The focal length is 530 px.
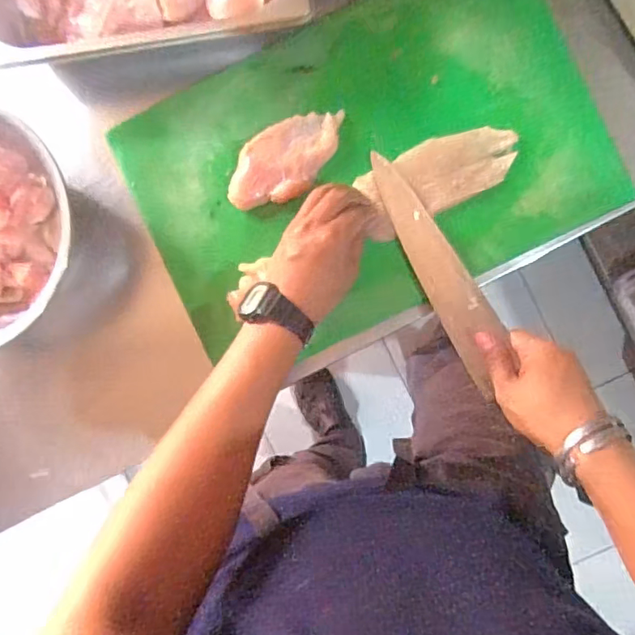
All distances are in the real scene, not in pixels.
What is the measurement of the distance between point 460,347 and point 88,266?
399 millimetres

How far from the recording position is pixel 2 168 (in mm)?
535

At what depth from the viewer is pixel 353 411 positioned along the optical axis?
135.2cm

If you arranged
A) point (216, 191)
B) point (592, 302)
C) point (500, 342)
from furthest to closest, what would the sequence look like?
point (592, 302) → point (216, 191) → point (500, 342)

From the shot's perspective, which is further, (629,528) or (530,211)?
(530,211)

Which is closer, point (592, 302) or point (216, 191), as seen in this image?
point (216, 191)

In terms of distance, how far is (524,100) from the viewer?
516mm

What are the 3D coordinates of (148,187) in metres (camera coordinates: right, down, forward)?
(-0.173, -0.133, 0.544)

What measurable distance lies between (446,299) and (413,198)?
103 millimetres

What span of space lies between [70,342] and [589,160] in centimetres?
56.1

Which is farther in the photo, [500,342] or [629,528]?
[500,342]

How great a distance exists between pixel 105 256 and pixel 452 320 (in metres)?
0.375

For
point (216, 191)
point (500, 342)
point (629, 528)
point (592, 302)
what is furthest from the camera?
point (592, 302)

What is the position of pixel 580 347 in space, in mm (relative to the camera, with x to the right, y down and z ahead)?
(660, 76, 1330)

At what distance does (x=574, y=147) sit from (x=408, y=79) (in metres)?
0.174

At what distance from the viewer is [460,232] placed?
20.27 inches

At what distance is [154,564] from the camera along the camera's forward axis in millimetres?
332

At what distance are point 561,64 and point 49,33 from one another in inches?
20.68

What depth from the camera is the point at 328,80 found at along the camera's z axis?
52.9 centimetres

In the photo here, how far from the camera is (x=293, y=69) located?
1.736ft

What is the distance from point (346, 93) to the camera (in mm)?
530

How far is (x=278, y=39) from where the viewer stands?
0.530 meters

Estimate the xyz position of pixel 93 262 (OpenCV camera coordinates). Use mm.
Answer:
(-243, -60, 574)
